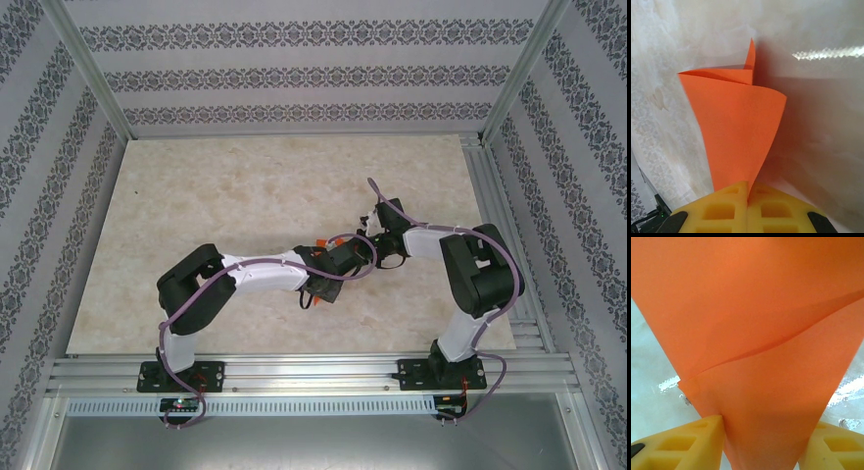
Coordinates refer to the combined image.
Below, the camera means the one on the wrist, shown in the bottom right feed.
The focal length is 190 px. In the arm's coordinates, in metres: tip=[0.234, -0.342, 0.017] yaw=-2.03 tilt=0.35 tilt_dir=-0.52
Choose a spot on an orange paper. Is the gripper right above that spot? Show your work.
Orange paper: pixel (766, 334)
Spot straight below the gripper: (760, 424)
Offset right in the picture: about 0.002 m
Offset up in the picture: about 0.045 m
Picture right, in the arm's axes = (cos(yaw), sin(yaw)) = (cos(-2.03), sin(-2.03)) = (-0.443, -0.896)
Picture up, in the arm's axes = (-sin(yaw), cos(yaw)) = (0.896, -0.443)
Move = offset right * picture right + offset up * picture up = 0.002 * (-0.443, -0.896) + 0.045 * (0.896, -0.443) = (0.039, -0.022) m
New position = tip + move = (0.234, -0.342) + (0.039, -0.022) = (0.273, -0.364) m
Length of the move = sqrt(0.039^2 + (-0.022)^2) = 0.045 m
Lined up (within 0.02 m)? 0.045 >= 0.02, so no
